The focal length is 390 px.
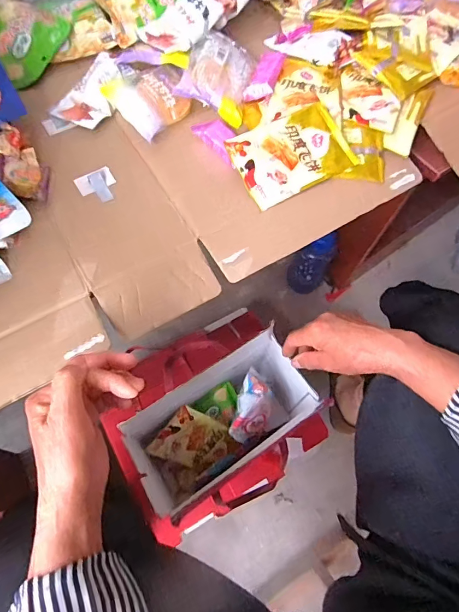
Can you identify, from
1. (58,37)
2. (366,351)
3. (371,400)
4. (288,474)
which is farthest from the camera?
(288,474)

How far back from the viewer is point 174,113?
53.0 cm

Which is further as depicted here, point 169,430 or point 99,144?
point 169,430

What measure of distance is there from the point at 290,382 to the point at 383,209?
43.6 centimetres

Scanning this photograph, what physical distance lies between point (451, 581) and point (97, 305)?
18.19 inches

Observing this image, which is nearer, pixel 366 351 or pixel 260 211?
pixel 366 351

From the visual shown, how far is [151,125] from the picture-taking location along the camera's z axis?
51.7 centimetres

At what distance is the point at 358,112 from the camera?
22.04 inches

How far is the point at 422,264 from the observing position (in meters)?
1.046

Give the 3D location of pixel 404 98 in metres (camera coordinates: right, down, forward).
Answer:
(0.253, -0.300, 0.566)

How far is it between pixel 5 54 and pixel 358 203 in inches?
21.11

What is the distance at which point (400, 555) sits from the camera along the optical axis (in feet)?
1.442

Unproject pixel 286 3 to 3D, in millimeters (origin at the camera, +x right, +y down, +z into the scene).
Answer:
(92, -494, 639)

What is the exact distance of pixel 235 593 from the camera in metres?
0.443

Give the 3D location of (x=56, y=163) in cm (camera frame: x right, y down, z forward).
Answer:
(-22.5, -18.6, 51.1)

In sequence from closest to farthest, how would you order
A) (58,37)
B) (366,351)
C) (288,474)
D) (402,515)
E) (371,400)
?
(366,351), (402,515), (371,400), (58,37), (288,474)

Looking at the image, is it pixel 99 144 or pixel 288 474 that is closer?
pixel 99 144

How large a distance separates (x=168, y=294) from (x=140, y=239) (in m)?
0.077

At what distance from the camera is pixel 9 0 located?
58.5cm

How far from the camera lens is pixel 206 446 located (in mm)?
661

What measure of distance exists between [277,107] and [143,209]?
241mm

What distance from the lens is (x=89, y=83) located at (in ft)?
1.789

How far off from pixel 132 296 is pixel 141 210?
11.7 centimetres
